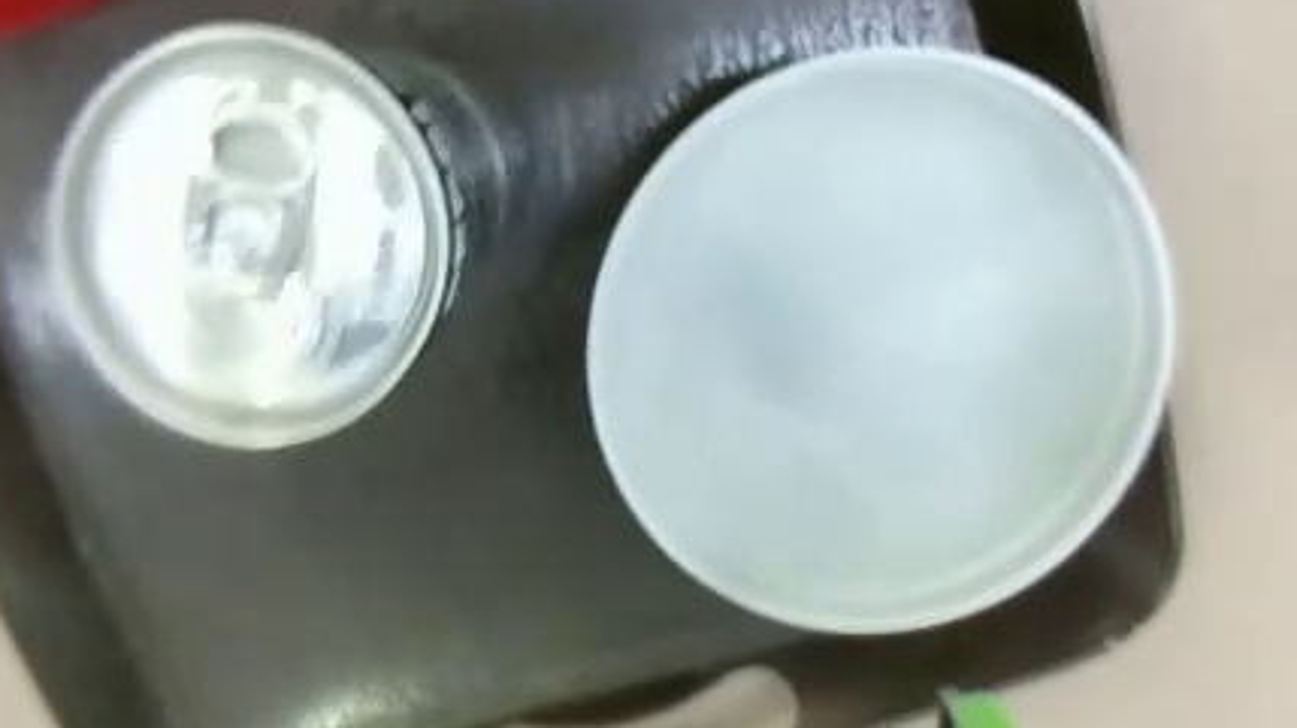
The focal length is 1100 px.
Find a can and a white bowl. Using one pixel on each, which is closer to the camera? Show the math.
Can: at (258, 215), depth: about 13.6 cm
White bowl: at (881, 312), depth: about 24.1 cm
Compare the depths: 13.6 < 24.1
Answer: can
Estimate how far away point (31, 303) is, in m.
0.240
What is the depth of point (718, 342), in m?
0.244
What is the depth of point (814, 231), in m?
0.236
